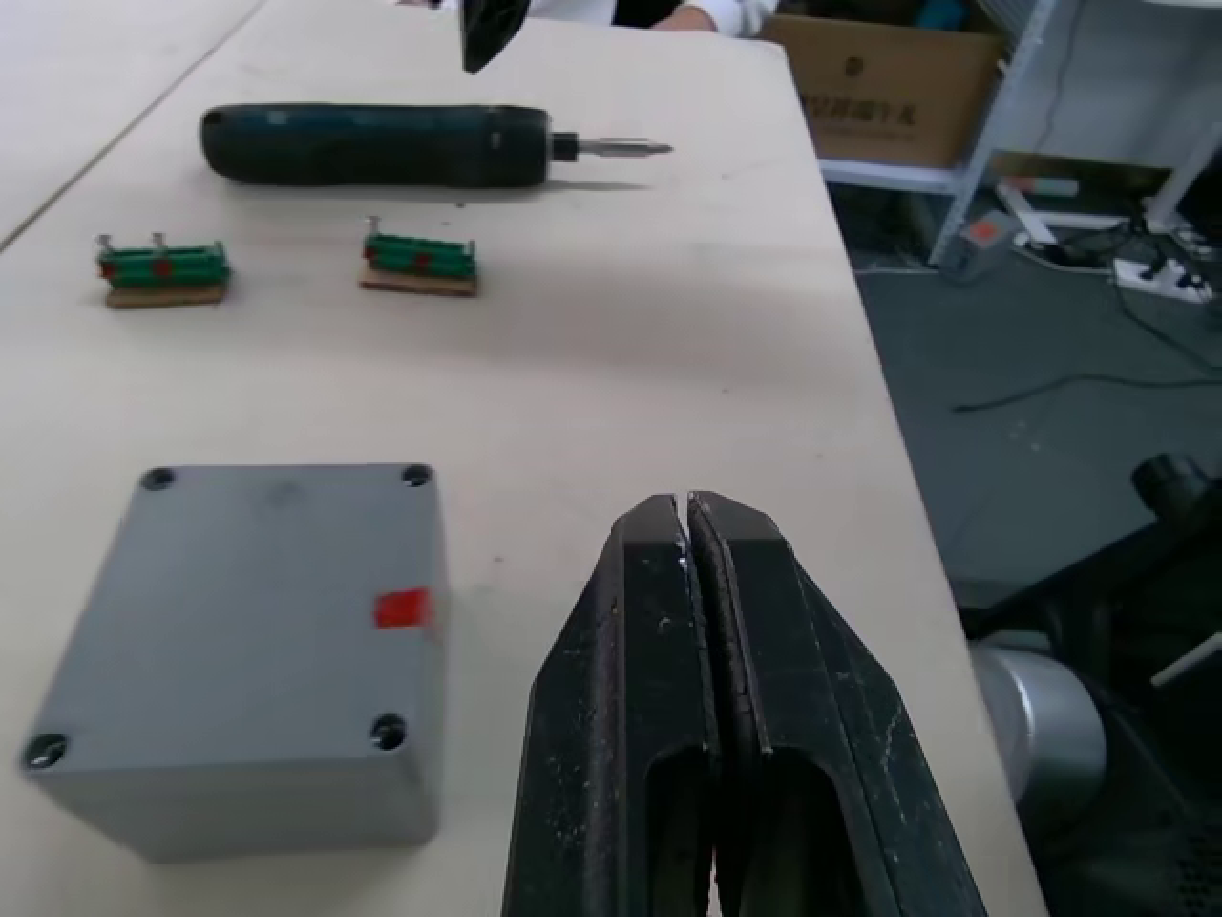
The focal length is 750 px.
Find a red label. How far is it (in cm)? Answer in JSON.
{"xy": [401, 610], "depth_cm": 16.4}
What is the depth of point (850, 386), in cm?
31.5
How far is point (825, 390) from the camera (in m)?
0.311
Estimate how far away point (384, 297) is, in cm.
32.3
